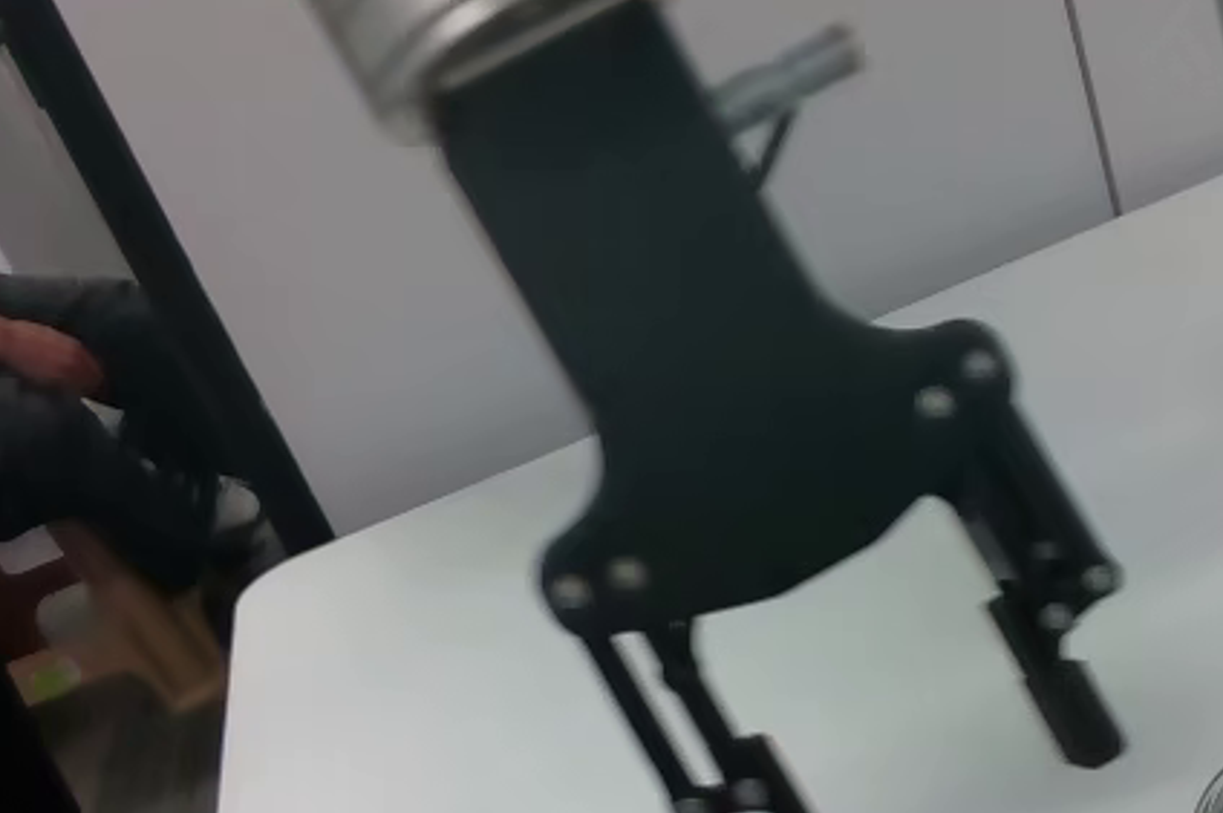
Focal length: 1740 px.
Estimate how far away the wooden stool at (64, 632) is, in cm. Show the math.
True size ≈ 21.8 cm
Edge pixels: (52, 699), (84, 529)
Size in pixels = √((84 − 52)² + (699 − 529)²) = 173 px
Depth = focal length × true size / size in pixels = 1740 × 21.8 / 173 = 219.3 cm
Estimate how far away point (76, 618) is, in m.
2.380
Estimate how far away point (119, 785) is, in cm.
213.4
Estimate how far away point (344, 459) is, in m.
0.783
